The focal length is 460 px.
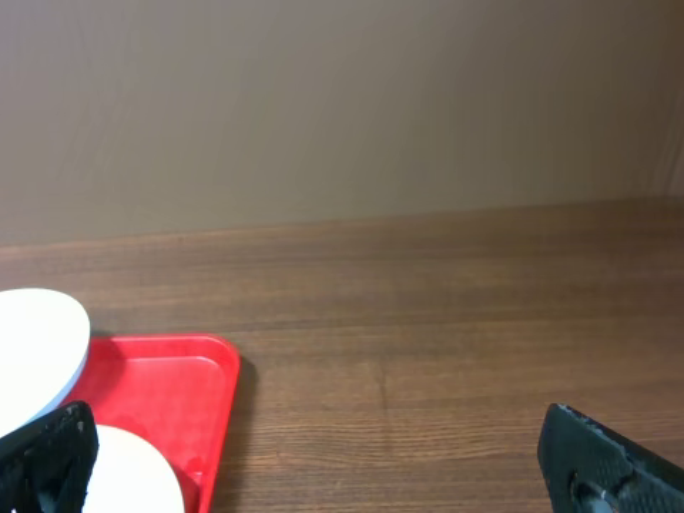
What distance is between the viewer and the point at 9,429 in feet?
1.041

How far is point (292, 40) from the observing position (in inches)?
20.17

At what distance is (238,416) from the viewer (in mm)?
332

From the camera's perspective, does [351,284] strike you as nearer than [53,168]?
Yes

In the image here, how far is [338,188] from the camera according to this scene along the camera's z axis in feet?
1.979

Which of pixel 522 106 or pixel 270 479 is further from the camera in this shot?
pixel 522 106

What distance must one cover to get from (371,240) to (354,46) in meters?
0.223

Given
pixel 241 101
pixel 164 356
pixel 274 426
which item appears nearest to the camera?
pixel 274 426

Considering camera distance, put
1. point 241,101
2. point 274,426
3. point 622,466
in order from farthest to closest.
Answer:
point 241,101, point 274,426, point 622,466

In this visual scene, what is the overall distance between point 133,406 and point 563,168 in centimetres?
57.0

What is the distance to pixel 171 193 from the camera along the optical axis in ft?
1.926

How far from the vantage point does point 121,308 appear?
1.514ft

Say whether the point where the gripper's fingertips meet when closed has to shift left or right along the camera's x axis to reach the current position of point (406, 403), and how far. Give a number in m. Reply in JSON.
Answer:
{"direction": "right", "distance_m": 0.052}

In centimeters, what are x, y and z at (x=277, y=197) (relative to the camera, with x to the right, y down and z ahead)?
(-8.5, -7.7, 60.2)

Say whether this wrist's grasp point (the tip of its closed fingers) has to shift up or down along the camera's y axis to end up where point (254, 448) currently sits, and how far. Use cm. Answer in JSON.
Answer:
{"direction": "down", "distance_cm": 9.5}

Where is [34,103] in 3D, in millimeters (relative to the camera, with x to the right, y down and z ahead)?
(-360, -180, 519)

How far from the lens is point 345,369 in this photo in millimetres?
372

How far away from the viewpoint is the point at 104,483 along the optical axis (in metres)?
0.278

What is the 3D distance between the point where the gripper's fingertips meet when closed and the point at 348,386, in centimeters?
27.0

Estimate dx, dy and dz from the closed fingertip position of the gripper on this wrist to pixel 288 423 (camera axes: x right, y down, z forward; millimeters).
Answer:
(-33, 84, 231)

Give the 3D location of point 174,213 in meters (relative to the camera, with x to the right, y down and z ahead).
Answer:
(-0.222, -0.057, 0.601)

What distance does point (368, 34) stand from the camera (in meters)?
0.516

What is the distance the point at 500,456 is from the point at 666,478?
0.258 m

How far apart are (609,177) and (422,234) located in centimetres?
26.9

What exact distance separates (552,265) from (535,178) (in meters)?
0.166

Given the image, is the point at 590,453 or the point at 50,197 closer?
the point at 590,453

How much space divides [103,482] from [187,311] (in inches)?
7.61
